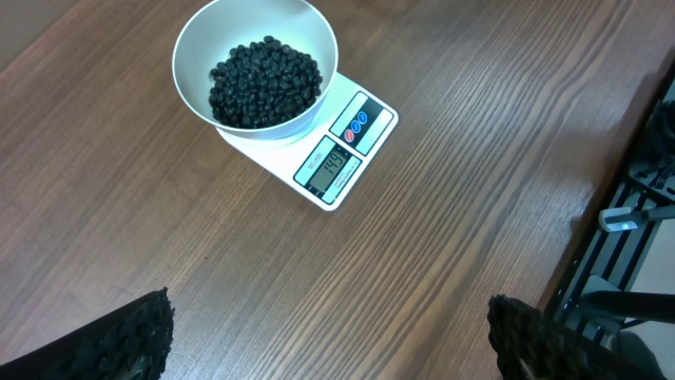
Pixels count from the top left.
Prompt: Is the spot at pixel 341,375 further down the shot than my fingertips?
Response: yes

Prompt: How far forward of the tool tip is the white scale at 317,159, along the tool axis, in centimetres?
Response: 30.8

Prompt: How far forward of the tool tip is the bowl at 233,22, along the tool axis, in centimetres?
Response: 36.1

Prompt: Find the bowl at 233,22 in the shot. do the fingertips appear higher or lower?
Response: lower

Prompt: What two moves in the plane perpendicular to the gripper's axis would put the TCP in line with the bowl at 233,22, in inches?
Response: left by 4.8 / up by 2.9

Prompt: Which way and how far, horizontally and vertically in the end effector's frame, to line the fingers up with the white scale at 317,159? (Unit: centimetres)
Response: left by 2.6 / down by 7.3

